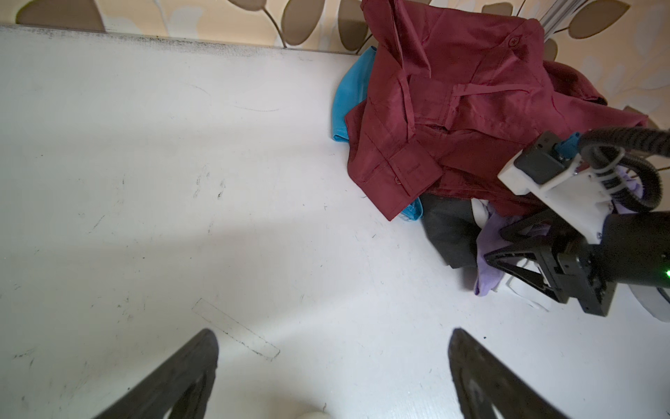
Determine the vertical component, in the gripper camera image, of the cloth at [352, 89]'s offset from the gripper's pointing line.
7.8 cm up

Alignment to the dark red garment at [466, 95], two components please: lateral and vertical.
18.2 cm right; 7.3 cm up

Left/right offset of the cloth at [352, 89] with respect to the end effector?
3.5 cm right

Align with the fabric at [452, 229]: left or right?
Right

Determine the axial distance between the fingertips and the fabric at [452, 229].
About 21.1 cm

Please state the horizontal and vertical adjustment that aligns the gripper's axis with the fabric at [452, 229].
16.5 cm right; 8.0 cm down

